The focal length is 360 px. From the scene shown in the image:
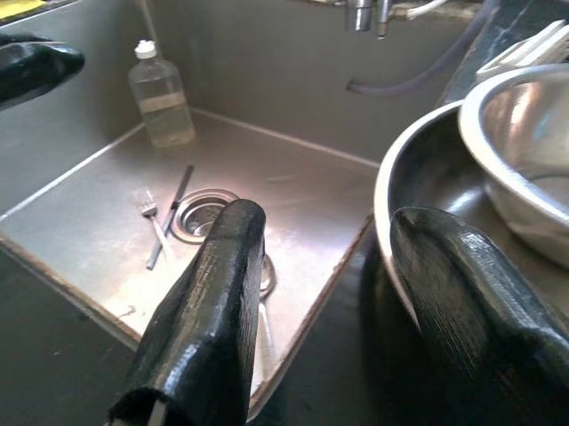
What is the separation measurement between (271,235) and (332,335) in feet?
1.092

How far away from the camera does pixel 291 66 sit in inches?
19.48

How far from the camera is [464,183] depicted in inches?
6.20

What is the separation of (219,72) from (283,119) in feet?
0.432

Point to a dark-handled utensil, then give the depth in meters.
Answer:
[173, 208], 0.507 meters

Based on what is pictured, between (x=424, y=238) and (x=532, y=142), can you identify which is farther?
(x=532, y=142)

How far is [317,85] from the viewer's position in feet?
1.611

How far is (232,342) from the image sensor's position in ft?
0.191

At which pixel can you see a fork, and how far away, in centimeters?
[152, 216], 49.7 centimeters

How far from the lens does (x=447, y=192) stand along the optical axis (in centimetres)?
15.7

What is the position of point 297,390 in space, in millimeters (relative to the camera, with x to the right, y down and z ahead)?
(5, 59, 113)

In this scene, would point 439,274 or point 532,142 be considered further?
point 532,142

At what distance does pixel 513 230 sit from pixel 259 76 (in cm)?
46.6

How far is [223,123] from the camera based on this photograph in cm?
63.9

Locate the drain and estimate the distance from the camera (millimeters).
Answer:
(202, 213), 508 millimeters

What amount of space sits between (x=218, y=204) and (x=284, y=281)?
167 millimetres

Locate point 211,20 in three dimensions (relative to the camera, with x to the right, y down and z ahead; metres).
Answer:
(-0.103, -0.274, 0.522)

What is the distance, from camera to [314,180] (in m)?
0.519

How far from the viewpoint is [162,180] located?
55.2 centimetres

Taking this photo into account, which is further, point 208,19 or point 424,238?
point 208,19
